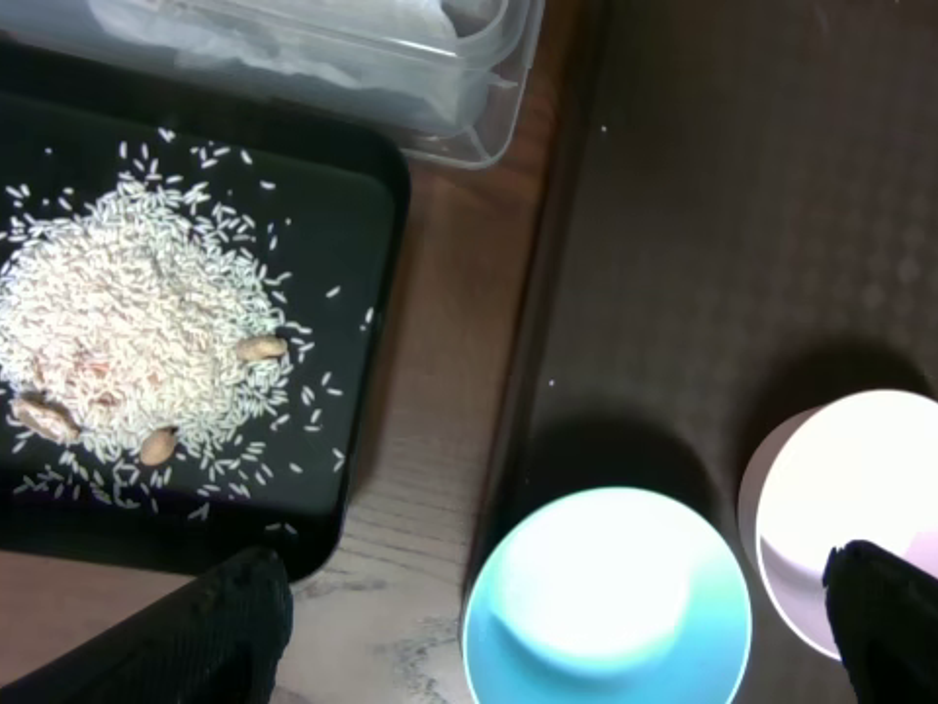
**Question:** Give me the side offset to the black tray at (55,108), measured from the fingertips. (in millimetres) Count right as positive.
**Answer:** -216

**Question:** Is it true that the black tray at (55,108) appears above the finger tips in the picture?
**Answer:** yes

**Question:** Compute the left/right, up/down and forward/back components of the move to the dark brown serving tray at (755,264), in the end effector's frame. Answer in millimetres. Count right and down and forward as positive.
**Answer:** (101, 28, 235)

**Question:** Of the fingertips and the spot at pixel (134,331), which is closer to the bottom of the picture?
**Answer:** the fingertips

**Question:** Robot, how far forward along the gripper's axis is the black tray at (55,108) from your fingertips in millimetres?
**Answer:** 219

